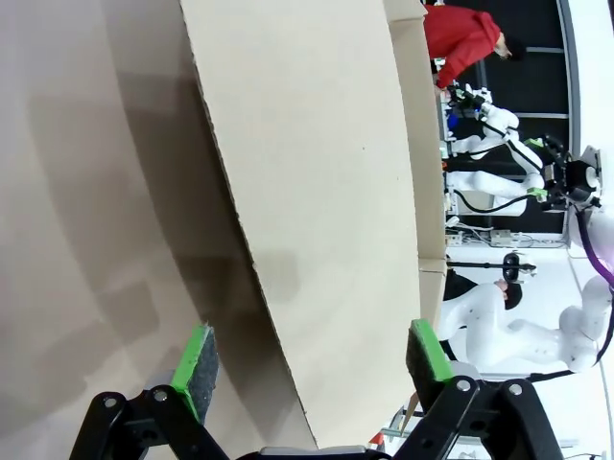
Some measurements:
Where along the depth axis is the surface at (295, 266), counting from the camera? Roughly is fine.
0.15 m from the camera.

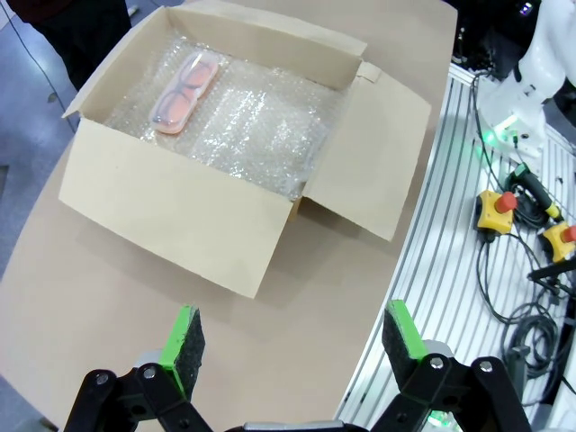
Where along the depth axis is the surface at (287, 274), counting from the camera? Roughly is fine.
0.44 m from the camera.

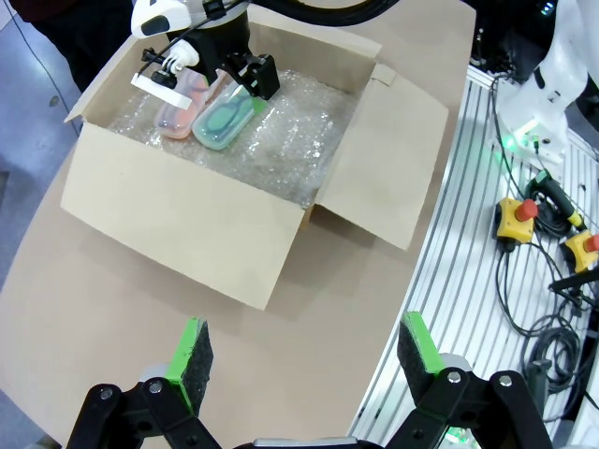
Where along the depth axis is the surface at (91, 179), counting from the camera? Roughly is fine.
0.40 m from the camera.

